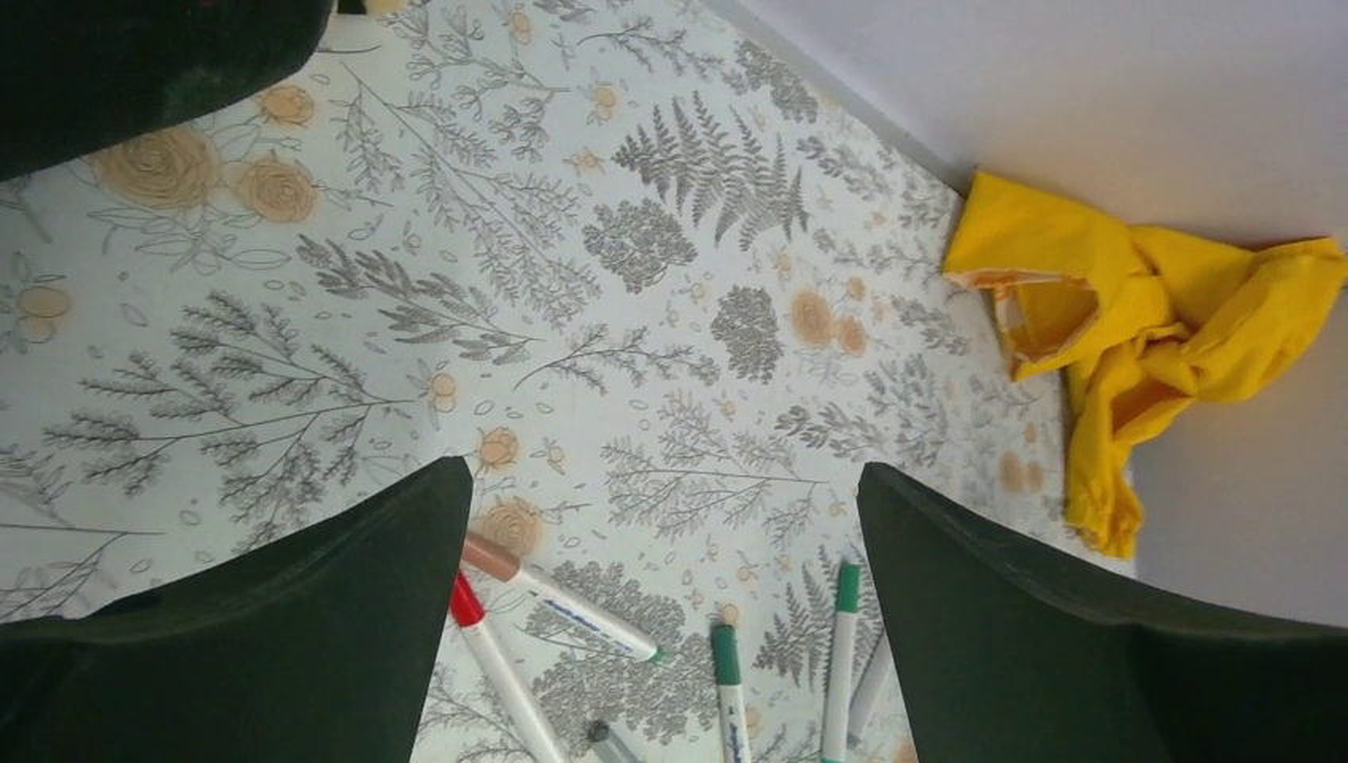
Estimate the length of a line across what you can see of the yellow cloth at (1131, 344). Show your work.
Actual size ≈ 31.8 cm
Edge pixels: (1093, 545), (1154, 228)
Size in the image = sqrt((1154 - 1093)^2 + (545 - 228)^2) = 323 px
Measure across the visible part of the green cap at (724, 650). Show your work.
Actual size ≈ 3.1 cm
Edge pixels: (721, 625), (728, 683)
Size in the image = sqrt((728 - 721)^2 + (683 - 625)^2) = 58 px
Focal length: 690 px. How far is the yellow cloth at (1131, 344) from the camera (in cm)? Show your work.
Depth = focal length * actual size / size in the image = 690 * 31.8 / 323 = 67.9 cm
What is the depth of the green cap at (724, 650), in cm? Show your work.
Depth = focal length * actual size / size in the image = 690 * 3.1 / 58 = 36.9 cm
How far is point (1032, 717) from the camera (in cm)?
7.8
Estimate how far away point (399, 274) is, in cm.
30.6
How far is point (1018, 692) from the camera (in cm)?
8.2
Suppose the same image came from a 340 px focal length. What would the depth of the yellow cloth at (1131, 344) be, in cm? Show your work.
Depth = focal length * actual size / size in the image = 340 * 31.8 / 323 = 33.5 cm
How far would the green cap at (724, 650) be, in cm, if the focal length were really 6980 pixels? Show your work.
Depth = focal length * actual size / size in the image = 6980 * 3.1 / 58 = 373.1 cm
